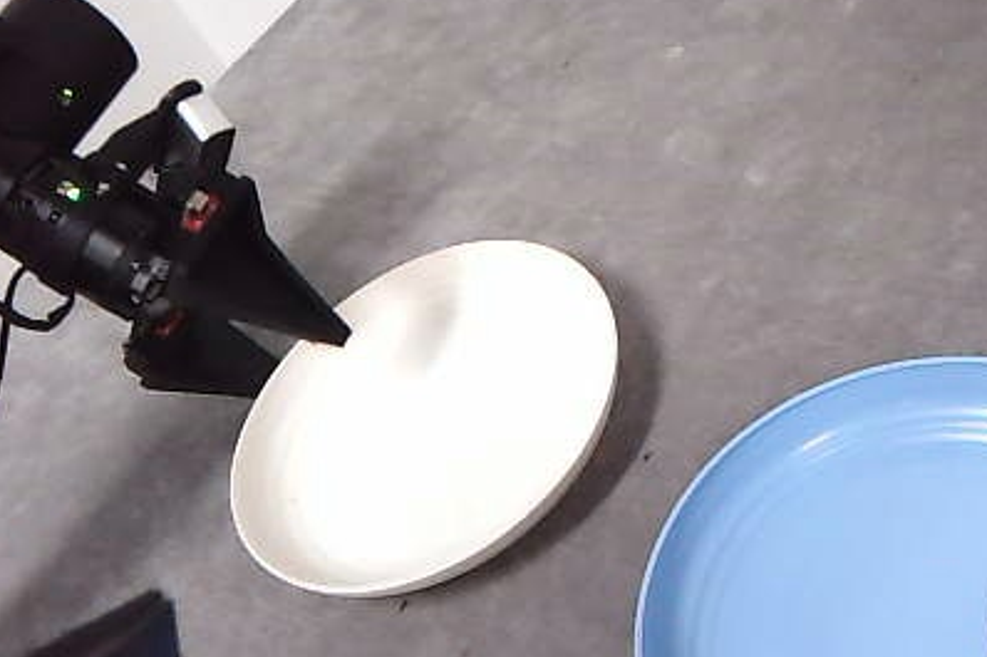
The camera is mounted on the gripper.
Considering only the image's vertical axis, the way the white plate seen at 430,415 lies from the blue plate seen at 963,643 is up.
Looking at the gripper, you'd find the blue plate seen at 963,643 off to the right in this shot.
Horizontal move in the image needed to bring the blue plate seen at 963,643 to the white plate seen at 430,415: left.
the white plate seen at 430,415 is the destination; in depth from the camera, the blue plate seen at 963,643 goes farther
